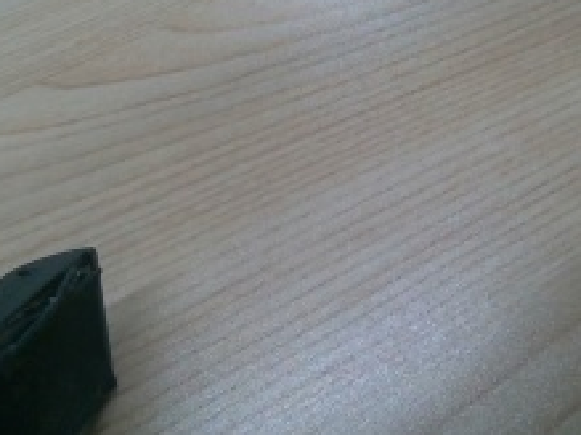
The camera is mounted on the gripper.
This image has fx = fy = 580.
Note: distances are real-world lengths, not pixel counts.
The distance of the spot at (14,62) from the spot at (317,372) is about 10 centimetres.
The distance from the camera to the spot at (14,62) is 13 centimetres.
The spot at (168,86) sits 13 centimetres from the camera.
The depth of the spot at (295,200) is 11 centimetres.
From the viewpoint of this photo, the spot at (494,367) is 10 centimetres away.
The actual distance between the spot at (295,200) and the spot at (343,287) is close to 2 centimetres.
